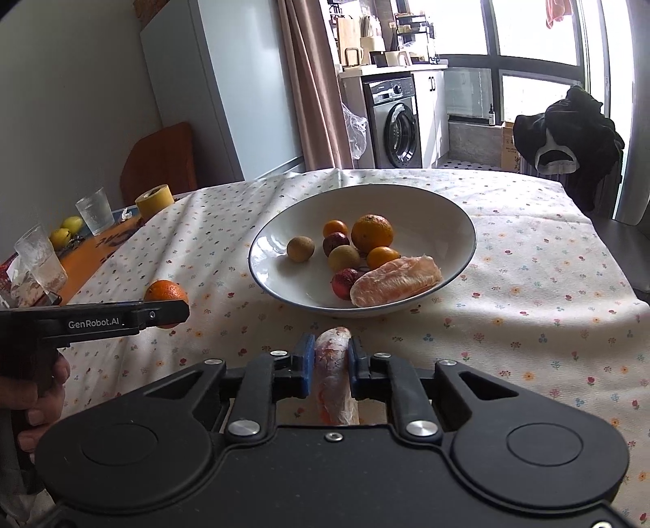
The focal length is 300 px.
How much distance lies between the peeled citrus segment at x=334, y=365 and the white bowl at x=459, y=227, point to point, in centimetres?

My estimate is 20.1 cm.

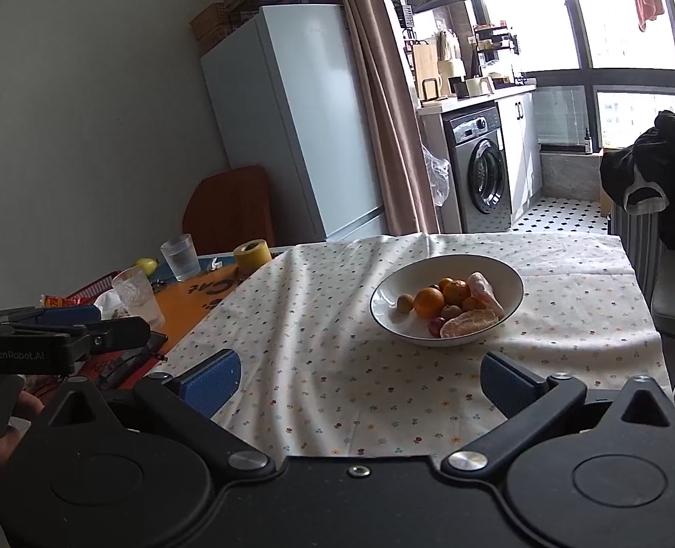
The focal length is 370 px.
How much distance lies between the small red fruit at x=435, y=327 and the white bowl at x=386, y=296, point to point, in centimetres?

My estimate is 10.8 cm.

